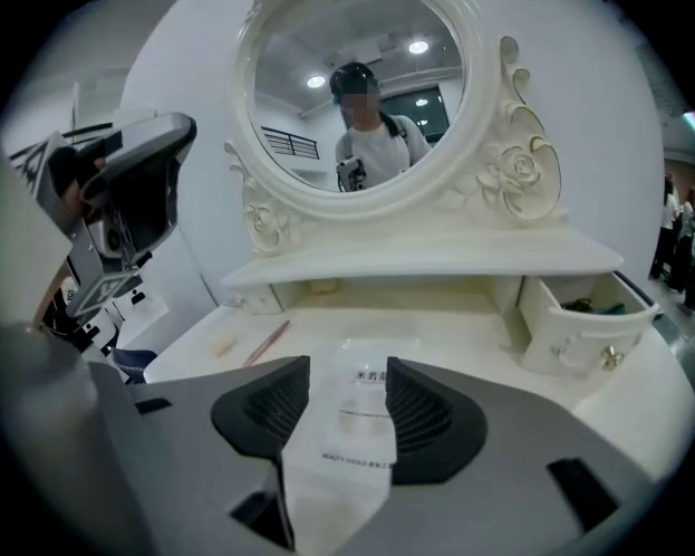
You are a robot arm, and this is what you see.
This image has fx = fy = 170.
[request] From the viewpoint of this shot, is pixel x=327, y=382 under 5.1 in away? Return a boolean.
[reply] false
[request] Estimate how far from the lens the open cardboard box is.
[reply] I can't find the open cardboard box in this picture.
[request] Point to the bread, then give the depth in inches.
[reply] The camera can't see the bread from here.
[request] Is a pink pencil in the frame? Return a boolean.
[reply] true
